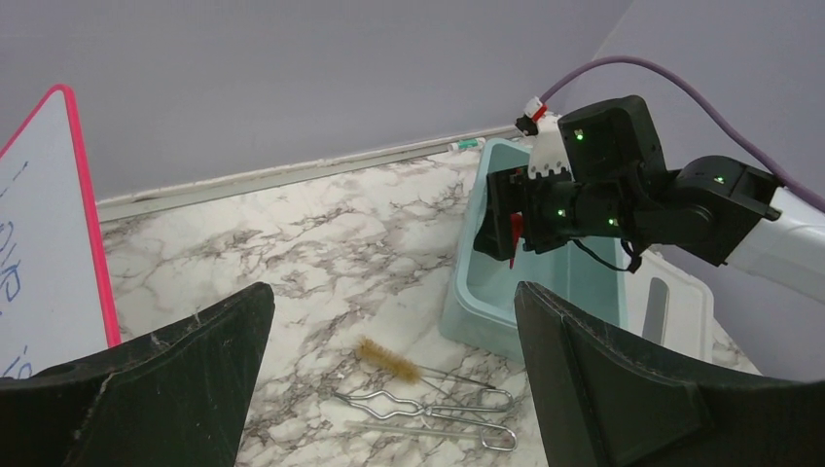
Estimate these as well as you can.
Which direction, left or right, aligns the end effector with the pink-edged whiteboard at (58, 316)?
Left.
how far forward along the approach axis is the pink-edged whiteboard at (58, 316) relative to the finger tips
Roughly 0.064 m.
